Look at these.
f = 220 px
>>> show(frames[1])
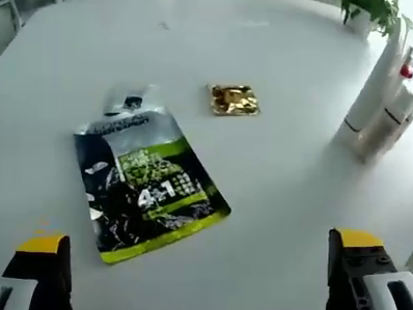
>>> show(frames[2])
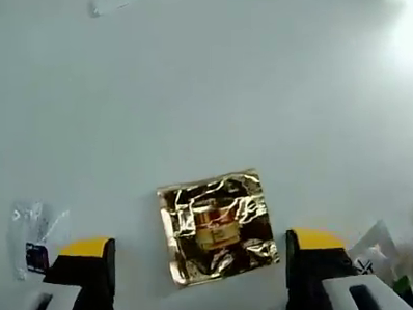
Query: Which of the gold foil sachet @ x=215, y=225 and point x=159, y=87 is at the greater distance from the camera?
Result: Point x=159, y=87 is the more distant one.
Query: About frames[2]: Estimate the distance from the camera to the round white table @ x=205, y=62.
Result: The camera is 17.1 centimetres from the round white table @ x=205, y=62.
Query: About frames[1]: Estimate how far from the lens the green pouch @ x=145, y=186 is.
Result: Around 19.4 centimetres.
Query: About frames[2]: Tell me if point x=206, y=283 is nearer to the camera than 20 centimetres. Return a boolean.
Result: true
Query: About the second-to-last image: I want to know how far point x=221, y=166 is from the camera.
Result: About 21.9 centimetres from the camera.
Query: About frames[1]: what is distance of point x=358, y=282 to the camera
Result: Estimated at 5.2 centimetres.
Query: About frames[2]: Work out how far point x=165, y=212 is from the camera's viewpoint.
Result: 12.8 centimetres from the camera.
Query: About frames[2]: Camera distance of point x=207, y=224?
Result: The depth is 12.6 centimetres.
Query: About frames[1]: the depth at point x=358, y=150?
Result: Around 23.5 centimetres.
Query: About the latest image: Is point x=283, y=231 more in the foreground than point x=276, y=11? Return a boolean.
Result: true
